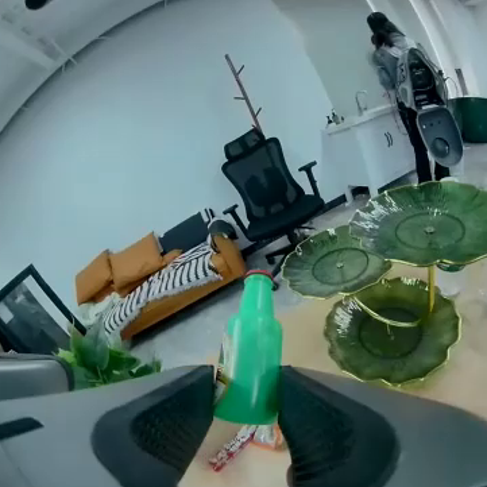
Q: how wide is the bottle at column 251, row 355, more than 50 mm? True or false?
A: False.
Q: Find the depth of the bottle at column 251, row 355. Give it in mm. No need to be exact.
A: About 100 mm.
